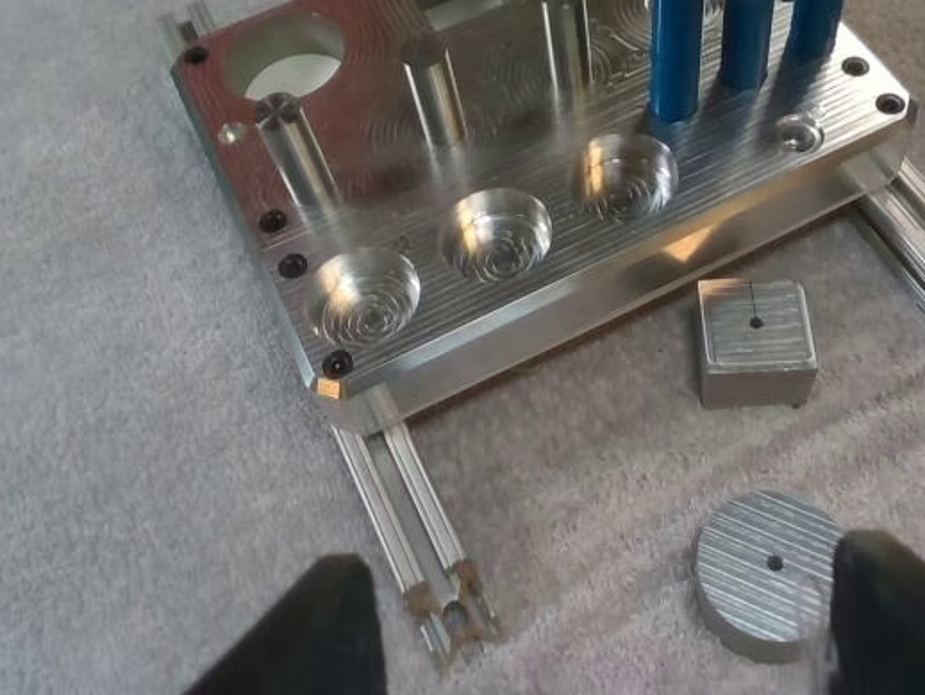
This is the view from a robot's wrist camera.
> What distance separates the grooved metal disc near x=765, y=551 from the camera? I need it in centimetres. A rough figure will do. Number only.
35
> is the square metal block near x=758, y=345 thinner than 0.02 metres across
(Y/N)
N
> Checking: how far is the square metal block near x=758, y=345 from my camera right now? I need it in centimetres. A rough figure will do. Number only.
39
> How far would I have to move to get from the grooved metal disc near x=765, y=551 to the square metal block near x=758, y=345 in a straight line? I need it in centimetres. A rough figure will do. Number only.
8
